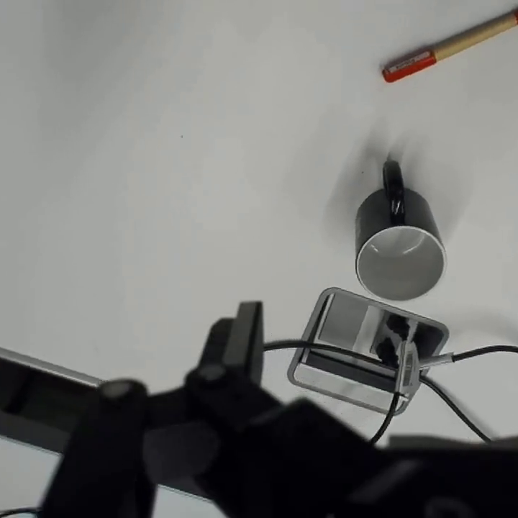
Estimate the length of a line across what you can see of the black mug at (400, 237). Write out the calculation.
Actual span ~ 12.5 cm
Opposite edges: (400, 169), (400, 300)
Span in the image = 300 - 169 = 131 px
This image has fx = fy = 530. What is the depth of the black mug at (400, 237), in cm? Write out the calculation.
Distance = focal length * actual span / span in the image = 530 * 12.5 / 131 = 50.6 cm
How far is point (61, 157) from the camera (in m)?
0.57
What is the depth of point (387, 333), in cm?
62.5
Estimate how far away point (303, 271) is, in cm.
60.3
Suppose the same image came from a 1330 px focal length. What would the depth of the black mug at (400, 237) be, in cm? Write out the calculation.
Distance = focal length * actual span / span in the image = 1330 * 12.5 / 131 = 126.9 cm
